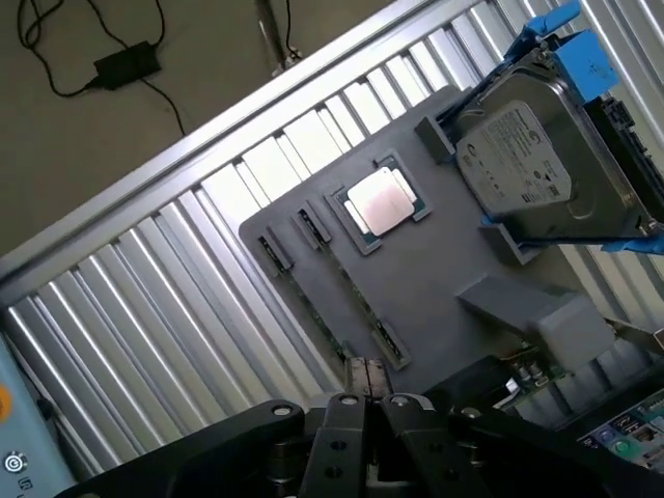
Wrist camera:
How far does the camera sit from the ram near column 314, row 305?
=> It's 326mm away.
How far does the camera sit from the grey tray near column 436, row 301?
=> It's 326mm away.
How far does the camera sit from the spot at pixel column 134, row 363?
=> It's 336mm away.
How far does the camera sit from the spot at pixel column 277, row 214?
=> It's 324mm away.
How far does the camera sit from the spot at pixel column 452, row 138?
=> It's 294mm away.
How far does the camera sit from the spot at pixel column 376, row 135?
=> It's 322mm away.
